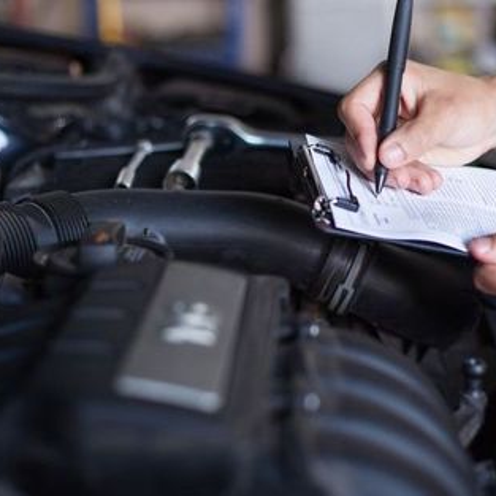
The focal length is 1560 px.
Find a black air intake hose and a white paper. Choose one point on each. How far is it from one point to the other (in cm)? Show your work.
Black air intake hose: at (303, 257), depth: about 124.9 cm
White paper: at (450, 203), depth: about 131.4 cm
Gap in the image plane: about 13.1 cm
Depth gap = 131.4 - 124.9 = 6.5 cm
Distance = sqrt(gap in the image plane^2 + depth gap^2) = sqrt(13.1^2 + 6.5^2) = 14.6 cm
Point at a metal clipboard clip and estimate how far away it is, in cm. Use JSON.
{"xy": [331, 202], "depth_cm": 123.1}
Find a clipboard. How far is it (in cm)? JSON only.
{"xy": [344, 202], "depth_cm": 123.9}
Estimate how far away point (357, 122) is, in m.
1.362
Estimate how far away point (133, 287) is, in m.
0.988
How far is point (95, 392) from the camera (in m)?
0.895
